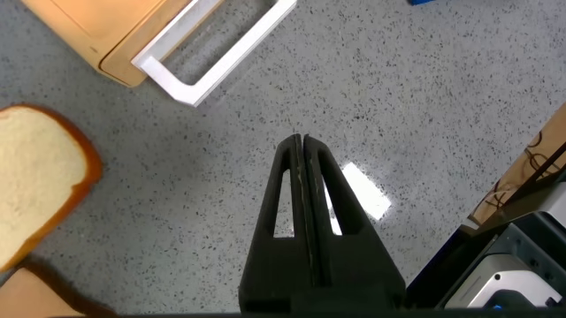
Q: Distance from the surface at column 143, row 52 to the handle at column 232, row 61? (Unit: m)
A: 0.070 meters
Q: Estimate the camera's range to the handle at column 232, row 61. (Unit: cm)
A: 24.6 centimeters
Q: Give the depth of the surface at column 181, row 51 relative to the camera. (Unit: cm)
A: 28.0 centimeters
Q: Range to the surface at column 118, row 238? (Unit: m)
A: 0.277 meters
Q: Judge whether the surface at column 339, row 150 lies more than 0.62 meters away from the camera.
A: nope
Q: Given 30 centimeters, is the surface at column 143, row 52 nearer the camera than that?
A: yep
